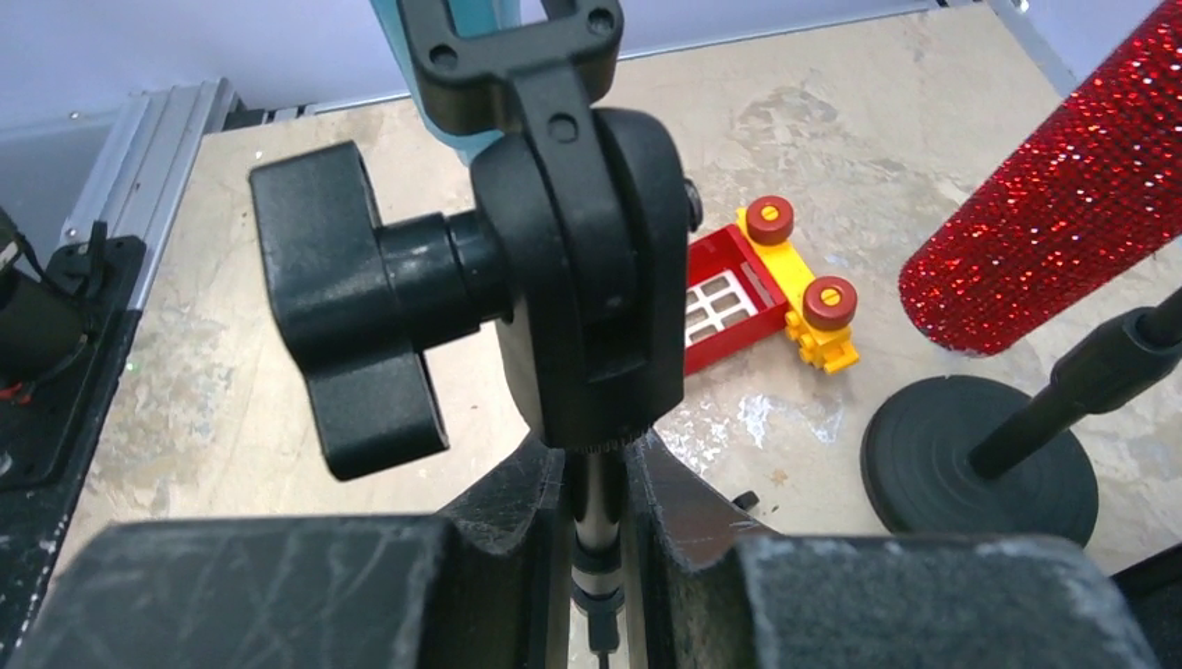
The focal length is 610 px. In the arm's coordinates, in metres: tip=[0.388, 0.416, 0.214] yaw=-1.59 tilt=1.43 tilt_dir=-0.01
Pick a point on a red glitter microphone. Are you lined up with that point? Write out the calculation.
Red glitter microphone: pixel (1072, 212)
Going straight down, the gripper lands at: (594, 449)
Error right in the picture ≈ 0.109 m
Error up in the picture ≈ 0.035 m
Picture right, in the arm's axes = (cos(yaw), sin(yaw)) = (cos(-1.59), sin(-1.59)) = (-0.019, -1.000)
Picture up, in the arm's axes = (-sin(yaw), cos(yaw)) = (1.000, -0.019)
Move = error right * picture right + error up * picture up = 0.109 * (-0.019, -1.000) + 0.035 * (1.000, -0.019) = (0.033, -0.110) m
Goal = tip + move = (0.388, 0.416) + (0.033, -0.110) = (0.421, 0.306) m
Length of the move = sqrt(0.033^2 + (-0.110)^2) = 0.115 m
Lined up (within 0.02 m)? 0.115 >= 0.02, so no
